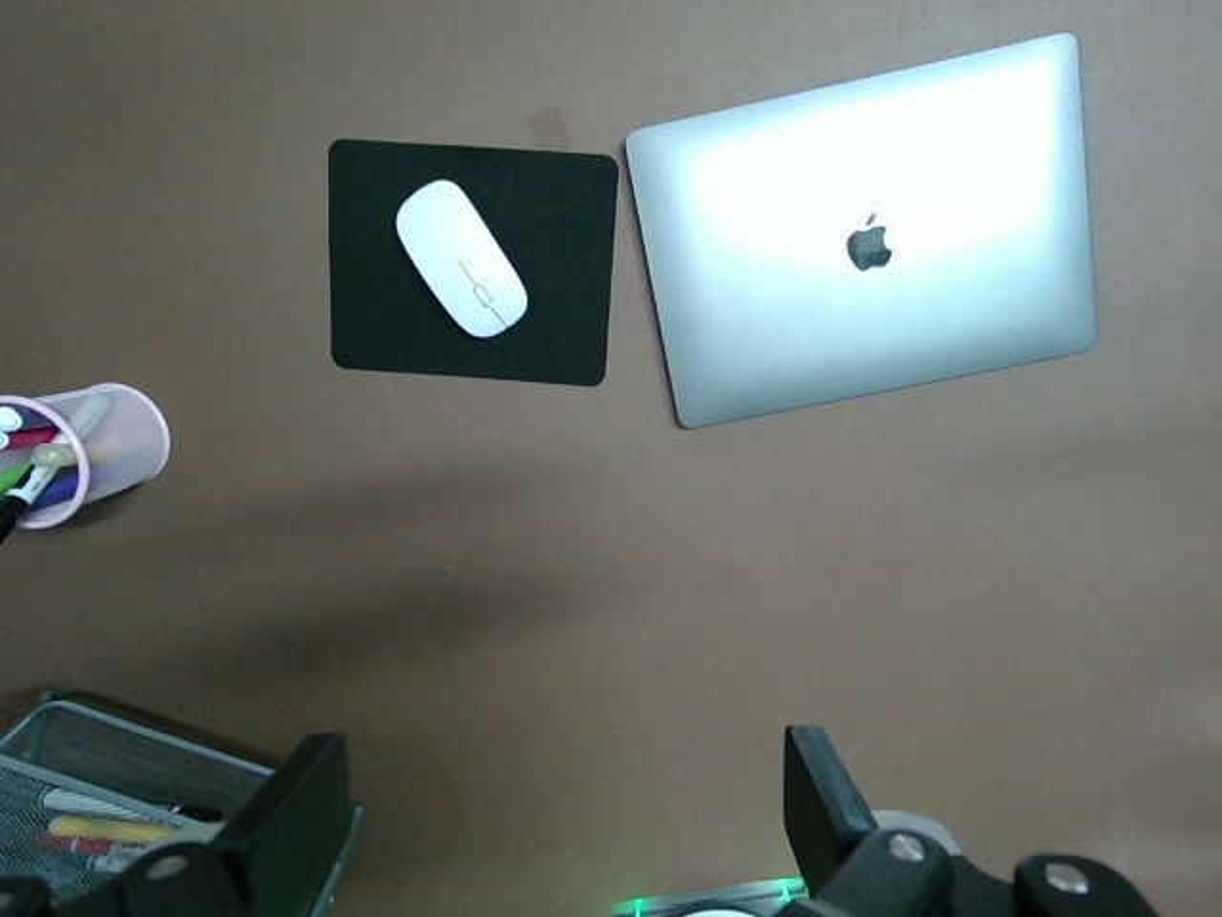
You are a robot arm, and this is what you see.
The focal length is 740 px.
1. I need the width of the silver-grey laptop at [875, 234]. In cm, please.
20.9 cm
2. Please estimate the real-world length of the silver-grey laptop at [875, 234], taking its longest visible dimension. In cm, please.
30.1 cm
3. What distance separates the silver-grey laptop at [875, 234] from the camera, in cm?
51.2 cm
